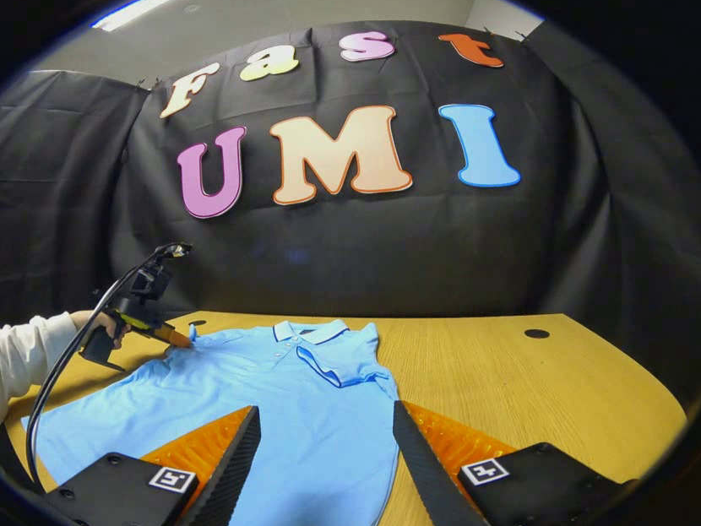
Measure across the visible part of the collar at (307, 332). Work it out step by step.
Real span ~ 15.2 cm
Opposite edges: (274, 333), (345, 331)
Span in the image = sqrt((345 - 274)**2 + (333 - 331)**2) = 71 px
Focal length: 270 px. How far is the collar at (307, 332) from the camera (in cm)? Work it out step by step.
Depth = focal length * real span / span in the image = 270 * 15.2 / 71 = 57.8 cm
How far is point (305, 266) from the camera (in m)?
0.71
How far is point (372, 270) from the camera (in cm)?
66.9
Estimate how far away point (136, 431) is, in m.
0.23
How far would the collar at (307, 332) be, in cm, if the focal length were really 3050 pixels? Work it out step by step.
Depth = focal length * real span / span in the image = 3050 * 15.2 / 71 = 653.0 cm
